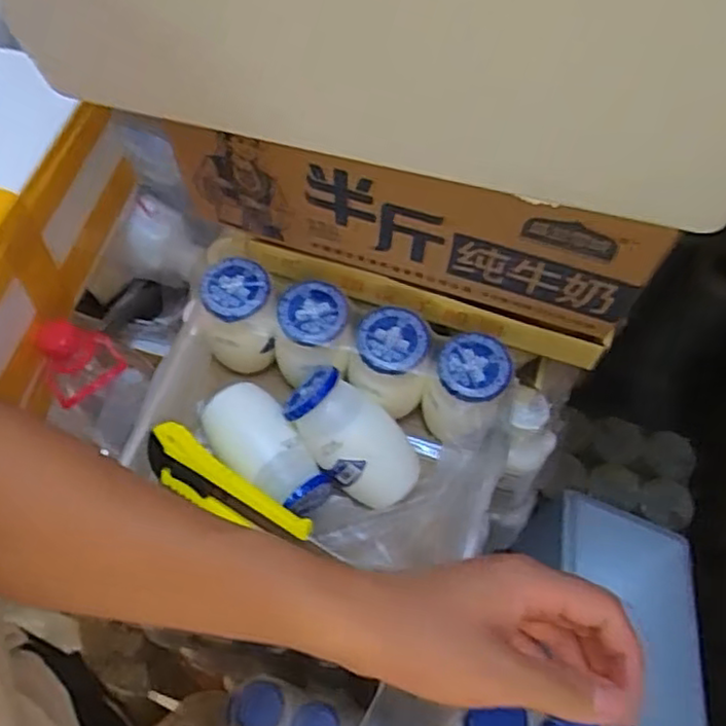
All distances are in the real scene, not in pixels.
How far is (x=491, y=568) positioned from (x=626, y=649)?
0.07m

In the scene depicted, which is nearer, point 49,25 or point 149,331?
point 49,25

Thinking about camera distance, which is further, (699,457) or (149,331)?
(699,457)

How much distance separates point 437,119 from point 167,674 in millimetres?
1179

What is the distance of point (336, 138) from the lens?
12.91 inches

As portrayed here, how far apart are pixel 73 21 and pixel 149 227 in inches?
16.15

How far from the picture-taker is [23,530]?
30.9cm

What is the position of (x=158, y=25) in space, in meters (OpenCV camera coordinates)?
(-0.086, -0.143, 0.291)

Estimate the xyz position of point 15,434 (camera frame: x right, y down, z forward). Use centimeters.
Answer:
(-16.2, 3.3, 32.3)

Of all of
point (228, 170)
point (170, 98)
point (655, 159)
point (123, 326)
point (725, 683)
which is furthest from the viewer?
point (725, 683)

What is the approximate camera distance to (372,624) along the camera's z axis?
30.0 cm

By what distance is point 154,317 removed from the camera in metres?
0.72

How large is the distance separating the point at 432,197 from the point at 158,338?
1.522ft

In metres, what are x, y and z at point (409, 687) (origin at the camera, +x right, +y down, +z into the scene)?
(0.020, 0.140, 0.303)

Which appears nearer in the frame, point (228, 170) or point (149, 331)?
point (228, 170)

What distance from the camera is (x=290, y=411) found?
46.3 centimetres

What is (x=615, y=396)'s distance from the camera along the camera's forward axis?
134.4 centimetres

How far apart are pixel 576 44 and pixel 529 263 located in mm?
159

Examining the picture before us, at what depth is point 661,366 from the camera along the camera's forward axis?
1.30 metres

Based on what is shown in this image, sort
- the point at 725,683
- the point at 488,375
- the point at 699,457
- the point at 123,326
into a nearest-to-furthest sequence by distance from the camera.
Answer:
1. the point at 488,375
2. the point at 123,326
3. the point at 725,683
4. the point at 699,457

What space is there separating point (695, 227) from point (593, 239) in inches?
2.03

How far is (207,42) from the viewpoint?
0.29m

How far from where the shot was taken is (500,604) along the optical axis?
307 millimetres
